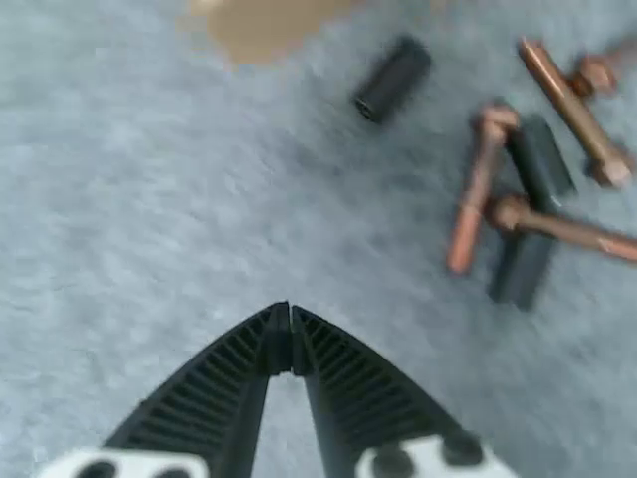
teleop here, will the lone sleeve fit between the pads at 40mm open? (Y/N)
Y.
